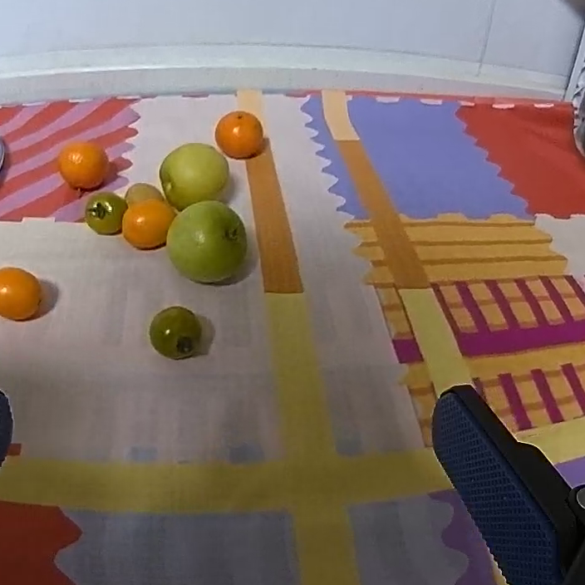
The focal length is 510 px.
Compare the depth of the lone tangerine and the patterned cloth. Which is farther? Answer in a sentence.
Answer: Comparing how far the lone tangerine and the patterned cloth are from the camera, the farther is the lone tangerine.
How wide does the large apple measure? Answer in a sentence.
Answer: A gripper closing on the large apple needs an opening of about 5 cm.
need width of the lone green fruit
Answer in a sentence.
Answer: The true width of the lone green fruit is 3 cm.
